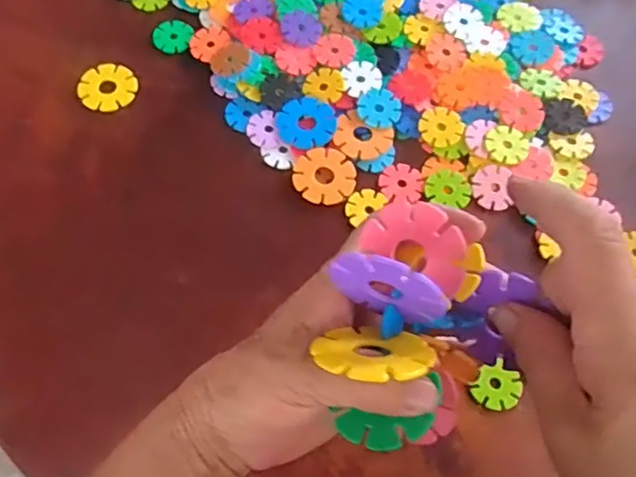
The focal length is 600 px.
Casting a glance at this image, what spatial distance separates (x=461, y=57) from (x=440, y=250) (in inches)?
11.24

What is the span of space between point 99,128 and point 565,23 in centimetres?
37.3

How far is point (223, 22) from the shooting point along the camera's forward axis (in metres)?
0.47

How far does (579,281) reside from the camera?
0.686 feet

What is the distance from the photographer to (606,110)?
1.550 ft

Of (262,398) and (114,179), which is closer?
(262,398)

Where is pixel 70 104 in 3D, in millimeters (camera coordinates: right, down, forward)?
(-186, -100, 436)

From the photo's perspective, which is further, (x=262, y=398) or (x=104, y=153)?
(x=104, y=153)

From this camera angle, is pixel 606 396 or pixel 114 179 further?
pixel 114 179

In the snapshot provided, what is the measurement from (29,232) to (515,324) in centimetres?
29.6

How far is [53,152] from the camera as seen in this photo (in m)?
0.41

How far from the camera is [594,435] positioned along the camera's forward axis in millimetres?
202

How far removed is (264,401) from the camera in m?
0.23

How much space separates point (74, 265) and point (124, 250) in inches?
1.30

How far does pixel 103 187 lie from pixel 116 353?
0.12 metres

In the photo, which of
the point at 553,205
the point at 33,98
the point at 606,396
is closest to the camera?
the point at 606,396

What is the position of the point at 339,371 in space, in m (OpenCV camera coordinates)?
(0.007, 0.046, 0.205)

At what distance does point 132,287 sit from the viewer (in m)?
0.38

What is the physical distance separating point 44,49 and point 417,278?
0.39 m

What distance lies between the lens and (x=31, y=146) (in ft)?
1.34

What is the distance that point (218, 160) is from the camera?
16.70 inches

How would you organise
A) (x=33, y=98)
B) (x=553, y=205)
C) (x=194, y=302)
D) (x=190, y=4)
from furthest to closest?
(x=190, y=4) → (x=33, y=98) → (x=194, y=302) → (x=553, y=205)

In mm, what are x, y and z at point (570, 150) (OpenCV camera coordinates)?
(179, -62, 448)
